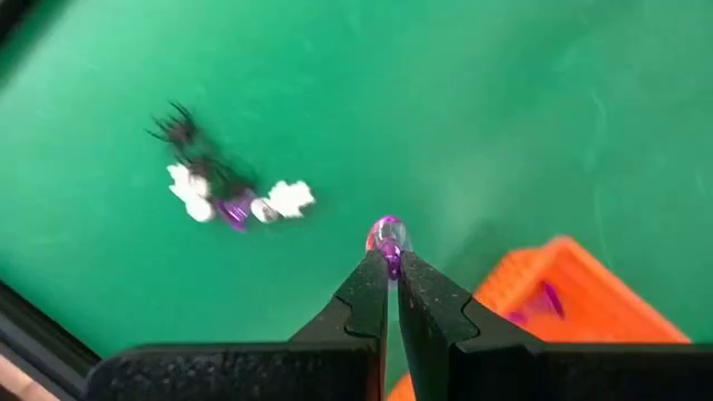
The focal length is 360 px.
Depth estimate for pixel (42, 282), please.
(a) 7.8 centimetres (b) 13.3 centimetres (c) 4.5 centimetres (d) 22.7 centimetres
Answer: (d) 22.7 centimetres
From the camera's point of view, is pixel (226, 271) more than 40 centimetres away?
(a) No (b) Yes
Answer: (a) No
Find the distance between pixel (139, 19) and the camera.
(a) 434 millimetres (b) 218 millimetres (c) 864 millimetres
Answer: (b) 218 millimetres
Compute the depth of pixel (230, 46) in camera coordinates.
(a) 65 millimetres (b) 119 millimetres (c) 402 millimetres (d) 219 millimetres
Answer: (d) 219 millimetres
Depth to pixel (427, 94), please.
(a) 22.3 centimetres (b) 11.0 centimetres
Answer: (a) 22.3 centimetres
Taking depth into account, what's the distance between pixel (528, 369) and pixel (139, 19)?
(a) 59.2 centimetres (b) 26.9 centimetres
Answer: (b) 26.9 centimetres
